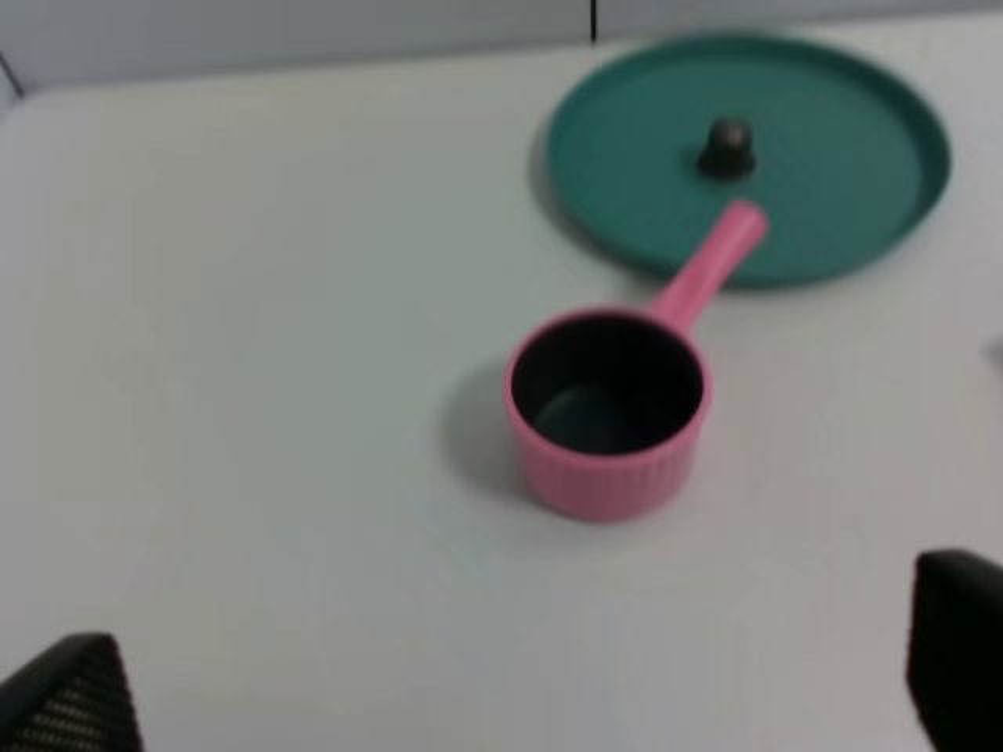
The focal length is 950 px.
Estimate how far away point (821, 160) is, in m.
0.583
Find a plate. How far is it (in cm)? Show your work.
Location: (847, 157)
Endpoints: (544, 161), (948, 161)
Size in the image = 948 - 544 = 404 px
True size ≈ 23.6 cm
Depth = focal length · true size / size in the image = 950 · 23.6 / 404 = 55.5 cm
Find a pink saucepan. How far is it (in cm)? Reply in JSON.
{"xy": [608, 411], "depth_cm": 46.5}
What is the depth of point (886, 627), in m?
0.388
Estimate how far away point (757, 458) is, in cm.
44.8
